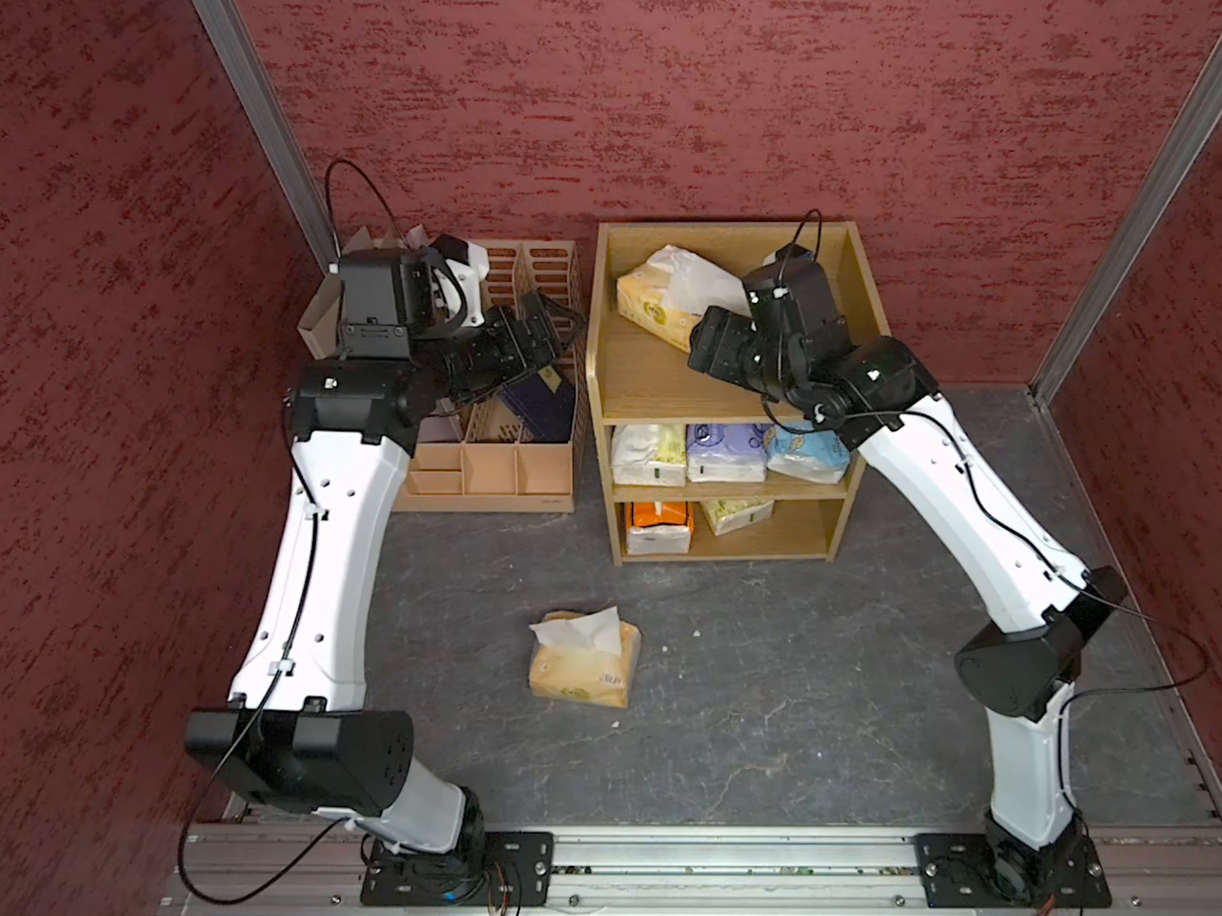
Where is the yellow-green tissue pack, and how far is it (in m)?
(643, 453), 0.839 m
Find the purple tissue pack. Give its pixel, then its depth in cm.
(718, 453), 85.4 cm
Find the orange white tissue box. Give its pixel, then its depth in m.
(656, 528), 0.943 m
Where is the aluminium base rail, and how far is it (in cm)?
(286, 868), 44.8 cm
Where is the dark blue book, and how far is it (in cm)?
(544, 414), 108.5 cm
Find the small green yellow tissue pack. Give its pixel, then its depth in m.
(745, 512), 0.989 m
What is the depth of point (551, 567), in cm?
99.9
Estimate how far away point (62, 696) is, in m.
0.61
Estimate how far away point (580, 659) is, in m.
0.85
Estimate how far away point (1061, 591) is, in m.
0.49
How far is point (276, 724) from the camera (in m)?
0.47
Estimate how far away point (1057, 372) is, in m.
1.23
